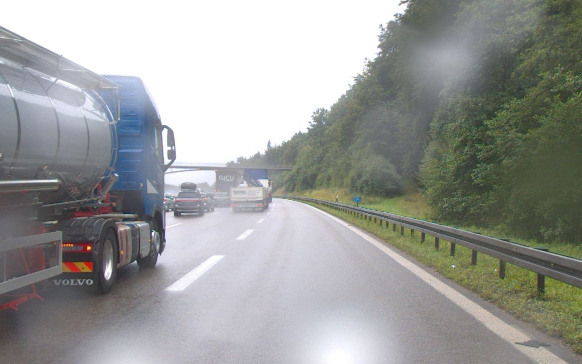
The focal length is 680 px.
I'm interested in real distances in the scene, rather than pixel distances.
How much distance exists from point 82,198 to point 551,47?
87.7 feet

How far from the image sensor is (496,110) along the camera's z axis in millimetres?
32670

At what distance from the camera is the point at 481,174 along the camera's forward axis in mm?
27425

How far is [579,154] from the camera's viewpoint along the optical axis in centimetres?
2027

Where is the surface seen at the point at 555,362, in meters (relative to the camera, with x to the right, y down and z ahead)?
(2.43, 1.58, 6.13)

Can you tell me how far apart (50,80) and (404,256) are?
33.2ft

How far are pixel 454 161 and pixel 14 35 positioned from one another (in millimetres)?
27819

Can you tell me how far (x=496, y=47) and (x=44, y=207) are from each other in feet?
86.9

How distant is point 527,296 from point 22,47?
7337mm

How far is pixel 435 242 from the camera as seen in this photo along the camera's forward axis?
19.4 meters

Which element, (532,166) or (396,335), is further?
(532,166)

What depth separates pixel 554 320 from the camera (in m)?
7.72

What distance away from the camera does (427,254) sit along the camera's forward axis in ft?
52.7

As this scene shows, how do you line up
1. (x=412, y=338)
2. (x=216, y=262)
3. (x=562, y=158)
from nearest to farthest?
1. (x=412, y=338)
2. (x=216, y=262)
3. (x=562, y=158)

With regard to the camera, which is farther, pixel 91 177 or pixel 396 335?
pixel 91 177

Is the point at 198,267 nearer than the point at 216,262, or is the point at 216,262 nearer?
the point at 198,267

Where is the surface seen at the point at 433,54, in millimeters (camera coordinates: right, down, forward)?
(13706, -11682, 65075)

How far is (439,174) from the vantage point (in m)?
35.8

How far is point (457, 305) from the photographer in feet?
30.2

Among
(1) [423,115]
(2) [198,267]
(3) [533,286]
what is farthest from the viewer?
(1) [423,115]

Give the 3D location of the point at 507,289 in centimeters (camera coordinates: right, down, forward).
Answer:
(313, 148, 969)

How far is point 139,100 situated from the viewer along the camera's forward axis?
13.4 meters

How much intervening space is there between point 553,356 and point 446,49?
5885 centimetres
